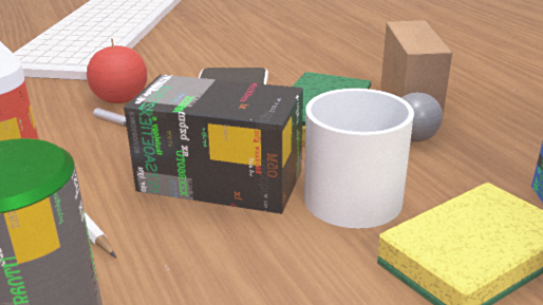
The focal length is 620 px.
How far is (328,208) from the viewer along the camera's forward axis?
0.444 m

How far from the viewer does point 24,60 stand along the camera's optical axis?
2.298 ft

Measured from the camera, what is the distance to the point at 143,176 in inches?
18.77

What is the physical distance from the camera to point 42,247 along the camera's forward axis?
27.5cm

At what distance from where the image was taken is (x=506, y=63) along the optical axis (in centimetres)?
71.0

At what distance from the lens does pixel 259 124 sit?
426mm

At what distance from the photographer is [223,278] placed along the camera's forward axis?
0.397 m

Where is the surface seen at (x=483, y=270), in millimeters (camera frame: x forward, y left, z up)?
(367, -122, -69)

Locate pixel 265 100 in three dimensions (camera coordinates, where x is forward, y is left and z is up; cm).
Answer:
(45.5, 0.5, 3.8)

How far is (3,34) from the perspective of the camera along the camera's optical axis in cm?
84.0

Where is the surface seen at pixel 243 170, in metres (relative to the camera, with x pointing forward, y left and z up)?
(0.448, 0.021, -0.013)

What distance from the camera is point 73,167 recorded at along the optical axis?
0.290m
